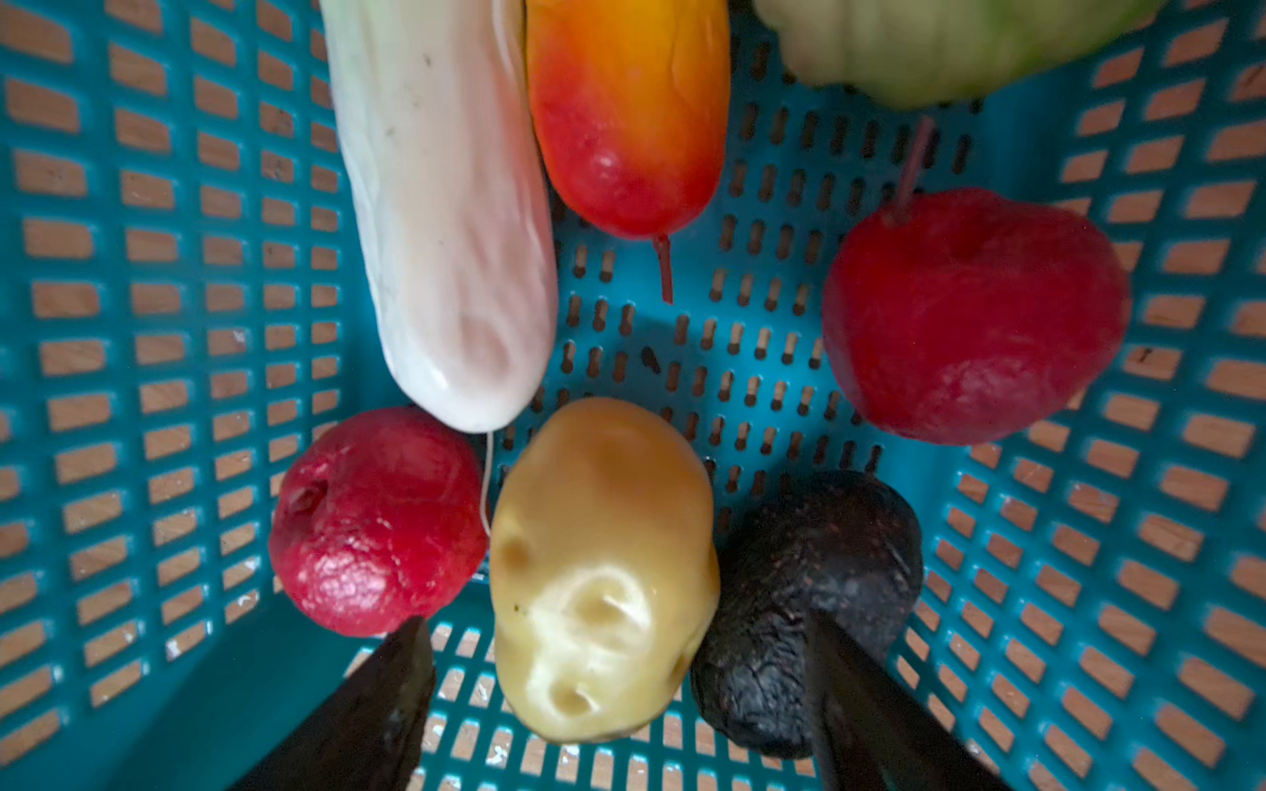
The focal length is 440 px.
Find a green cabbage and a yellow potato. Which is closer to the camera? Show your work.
Green cabbage: at (920, 53), depth ≈ 8.2 cm
Yellow potato: at (604, 581), depth ≈ 11.0 cm
Depths: 8.2 < 11.0
Closer: green cabbage
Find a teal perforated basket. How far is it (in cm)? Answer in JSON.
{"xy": [191, 339], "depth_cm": 10.6}
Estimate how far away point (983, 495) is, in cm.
13.2
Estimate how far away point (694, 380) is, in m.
0.154
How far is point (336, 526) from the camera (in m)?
0.109
